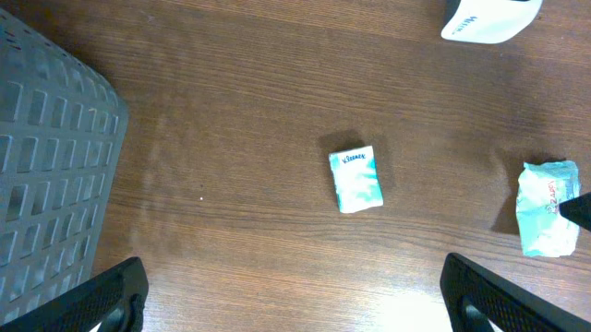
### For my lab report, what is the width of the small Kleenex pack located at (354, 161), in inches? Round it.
2

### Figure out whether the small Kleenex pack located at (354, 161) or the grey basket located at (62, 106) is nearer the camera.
grey basket

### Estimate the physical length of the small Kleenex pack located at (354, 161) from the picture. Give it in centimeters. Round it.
7

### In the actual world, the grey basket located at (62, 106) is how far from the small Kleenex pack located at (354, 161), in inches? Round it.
11

